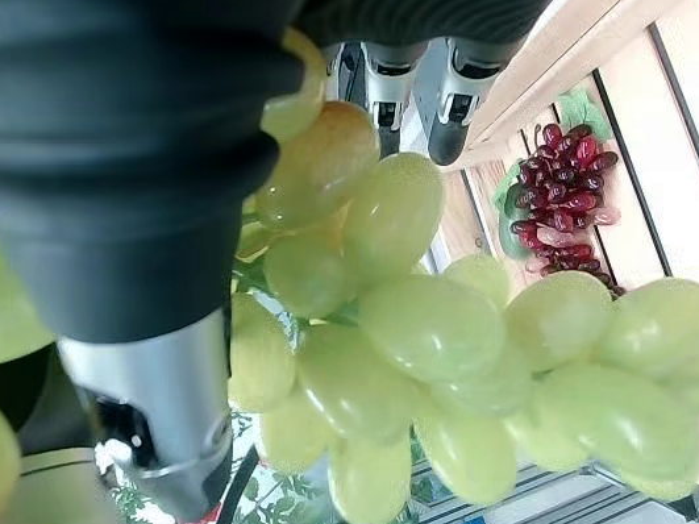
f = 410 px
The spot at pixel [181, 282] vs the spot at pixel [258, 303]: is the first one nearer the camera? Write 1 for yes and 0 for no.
1
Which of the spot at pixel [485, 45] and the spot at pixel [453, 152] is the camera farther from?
The spot at pixel [453, 152].
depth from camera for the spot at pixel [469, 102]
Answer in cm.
15.5 cm.
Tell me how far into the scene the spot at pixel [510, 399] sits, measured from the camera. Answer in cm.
11.7 cm.
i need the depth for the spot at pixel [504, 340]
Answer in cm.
11.4 cm.
